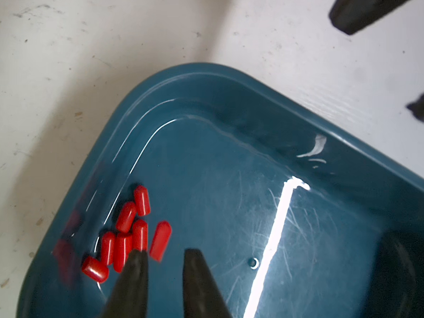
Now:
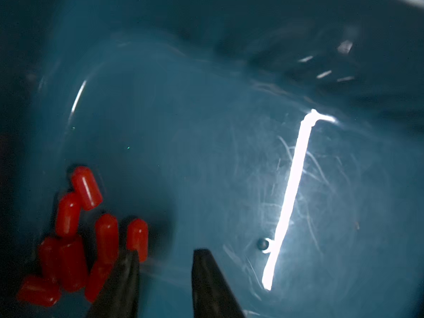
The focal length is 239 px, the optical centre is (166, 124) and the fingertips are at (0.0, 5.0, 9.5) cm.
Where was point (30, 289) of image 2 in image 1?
[90, 268]
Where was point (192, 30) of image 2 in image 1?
[226, 117]
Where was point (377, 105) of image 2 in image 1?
[329, 179]
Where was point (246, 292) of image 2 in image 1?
[238, 298]
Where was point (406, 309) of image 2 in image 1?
out of view
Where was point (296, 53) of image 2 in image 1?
[283, 140]
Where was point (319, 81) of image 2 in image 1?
[297, 158]
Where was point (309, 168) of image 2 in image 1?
[287, 214]
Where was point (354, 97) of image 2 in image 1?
[316, 172]
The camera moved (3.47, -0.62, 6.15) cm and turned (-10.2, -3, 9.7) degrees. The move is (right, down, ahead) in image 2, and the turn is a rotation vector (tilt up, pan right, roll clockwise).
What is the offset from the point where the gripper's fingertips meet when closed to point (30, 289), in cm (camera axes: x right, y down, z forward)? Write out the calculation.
In image 1: (90, 268)
Lens distortion: small
Without the rotation = (90, 268) rotated by (10.2, 3, -9.7) degrees = (129, 222)
Shift in x = 129 - 30 = 99 px
Pixels from centre = 129 - 166 = -37 px
Depth = (focal length * move right - pixels from centre * move ahead) / shift = (239 * 3.47 - (-37) * 6.15) / 99 = (829.33 - (-227.55)) / 99 = 1056.88 / 99 = 10.7 cm
Right of the camera ~ -6.1 cm
Down from the camera ~ 6.9 cm
From the fingertips = (right, down, depth) - fingertips = (-6.1, 6.9, 10.7) - (0.0, 5.0, 9.5) = (-6.1, 1.9, 1.2) cm
Between the fingers? no
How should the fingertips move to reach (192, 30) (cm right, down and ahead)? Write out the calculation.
In image 1: (226, 117)
Lens distortion: small
Without the rotation = (226, 117) rotated by (10.2, 3, -9.7) degrees = (235, 62)
Shift in x = 235 - 192 = 43 px
Pixels from centre = 235 - 166 = 69 px
Depth = (focal length * move right - pixels from centre * move ahead) / shift = (239 * 3.47 - 69 * 6.15) / 43 = (829.33 - 424.35) / 43 = 404.98 / 43 = 9.4 cm
Right of the camera ~ 1.0 cm
Down from the camera ~ -3.5 cm
From the fingertips = (right, down, depth) - fingertips = (1.0, -3.5, 9.4) - (0.0, 5.0, 9.5) = (1.0, -8.5, -0.1) cm
Between the fingers? no
